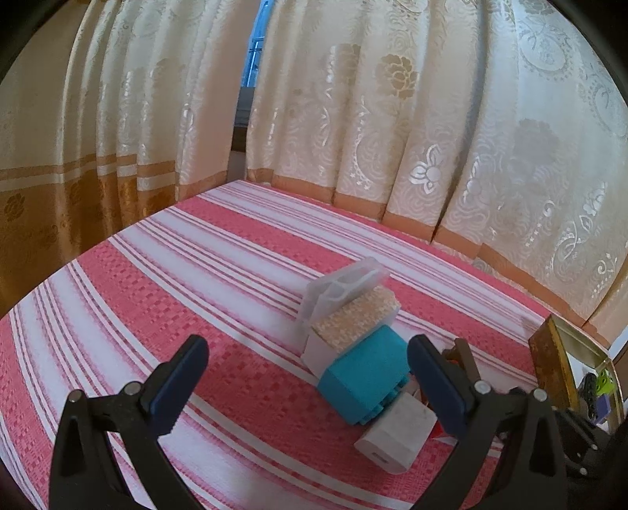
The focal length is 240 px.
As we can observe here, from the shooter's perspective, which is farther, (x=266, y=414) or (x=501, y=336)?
(x=501, y=336)

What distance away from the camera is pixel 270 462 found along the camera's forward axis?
0.104 m

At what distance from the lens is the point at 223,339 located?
0.169 m

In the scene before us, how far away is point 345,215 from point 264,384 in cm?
32.1

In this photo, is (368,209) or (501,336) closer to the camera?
(501,336)

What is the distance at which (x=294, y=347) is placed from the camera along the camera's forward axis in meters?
0.177

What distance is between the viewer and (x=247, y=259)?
254 millimetres

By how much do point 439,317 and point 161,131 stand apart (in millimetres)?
632

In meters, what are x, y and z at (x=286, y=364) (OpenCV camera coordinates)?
(-0.015, 0.069, 0.163)

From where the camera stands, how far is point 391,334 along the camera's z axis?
16.1cm

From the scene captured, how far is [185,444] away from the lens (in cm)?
9.9

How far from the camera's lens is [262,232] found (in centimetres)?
30.4

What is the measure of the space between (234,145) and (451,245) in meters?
0.463

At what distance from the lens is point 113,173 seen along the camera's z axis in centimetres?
53.5

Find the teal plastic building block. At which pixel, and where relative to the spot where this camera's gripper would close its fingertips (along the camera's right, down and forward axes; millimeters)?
(362, 376), offset (34, 30, 1)

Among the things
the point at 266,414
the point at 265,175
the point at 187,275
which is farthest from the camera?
the point at 265,175

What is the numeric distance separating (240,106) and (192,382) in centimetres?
49.4

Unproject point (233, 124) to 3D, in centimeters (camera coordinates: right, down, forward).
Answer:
(-13.9, -27.0, 37.9)
